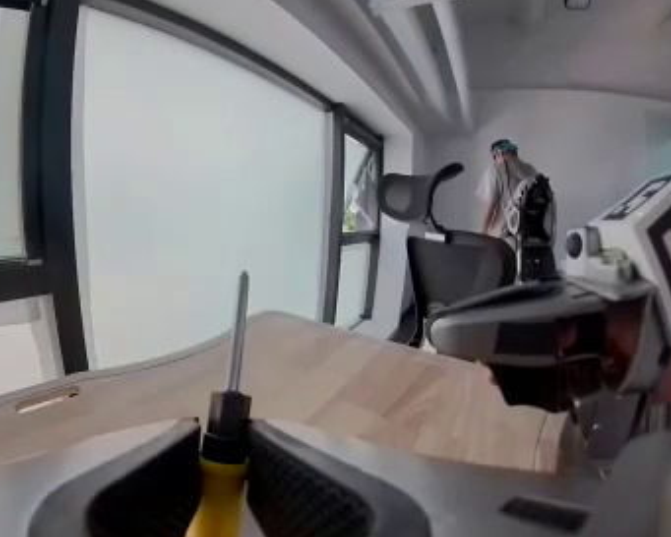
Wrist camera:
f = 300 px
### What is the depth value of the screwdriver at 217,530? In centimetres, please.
8.1 cm

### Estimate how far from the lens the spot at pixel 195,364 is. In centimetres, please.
53.4 cm

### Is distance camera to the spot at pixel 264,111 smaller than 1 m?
Nope

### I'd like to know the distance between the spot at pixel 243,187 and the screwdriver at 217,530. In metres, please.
1.335 m

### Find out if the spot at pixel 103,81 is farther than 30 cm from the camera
Yep

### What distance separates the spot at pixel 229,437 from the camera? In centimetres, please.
9.4 cm

